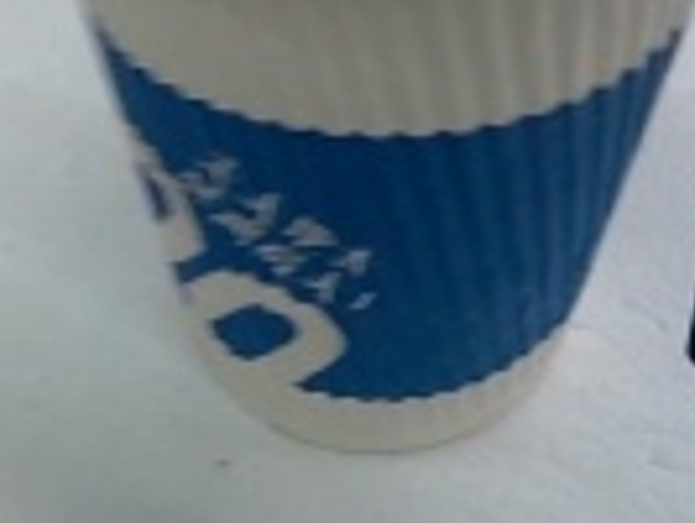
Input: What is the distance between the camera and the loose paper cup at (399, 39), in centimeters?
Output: Around 10.2 centimeters.
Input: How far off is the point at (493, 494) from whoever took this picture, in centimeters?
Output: I'd estimate 16.0 centimeters.
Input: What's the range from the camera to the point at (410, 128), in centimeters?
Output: Maybe 11.0 centimeters.
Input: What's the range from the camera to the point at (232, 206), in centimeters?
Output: Maybe 12.3 centimeters.
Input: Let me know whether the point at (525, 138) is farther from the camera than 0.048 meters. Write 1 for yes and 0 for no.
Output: 1
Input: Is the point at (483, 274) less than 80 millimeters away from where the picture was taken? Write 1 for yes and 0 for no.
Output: 0
